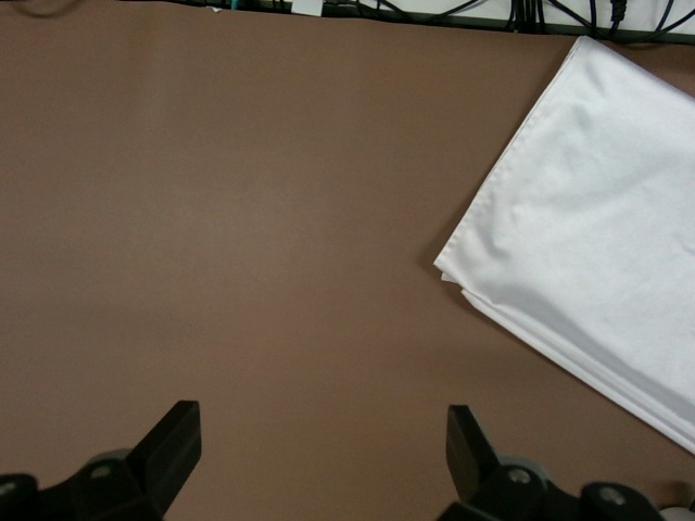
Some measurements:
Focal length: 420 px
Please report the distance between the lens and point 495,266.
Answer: Looking through the camera, point 495,266 is about 50.4 cm away.
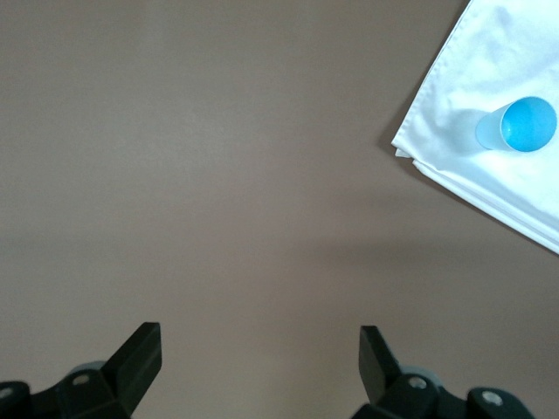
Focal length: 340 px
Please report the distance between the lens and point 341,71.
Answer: Looking through the camera, point 341,71 is about 54.0 cm away.
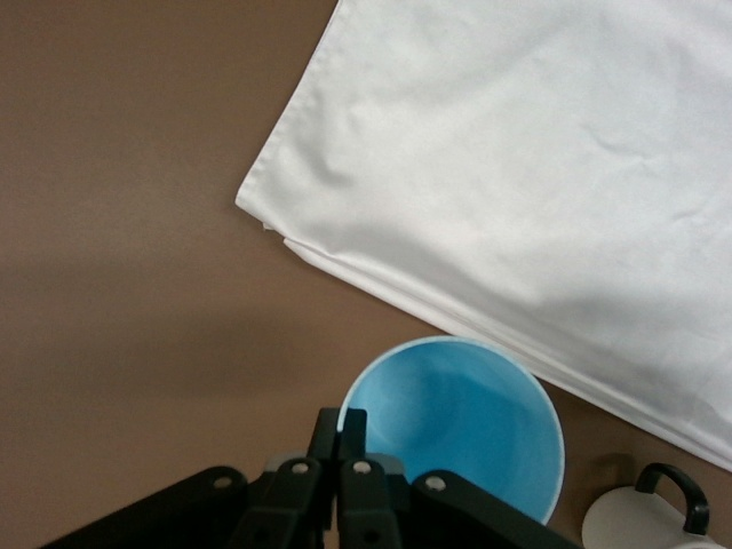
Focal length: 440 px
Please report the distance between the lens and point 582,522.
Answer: Looking through the camera, point 582,522 is about 41.1 cm away.
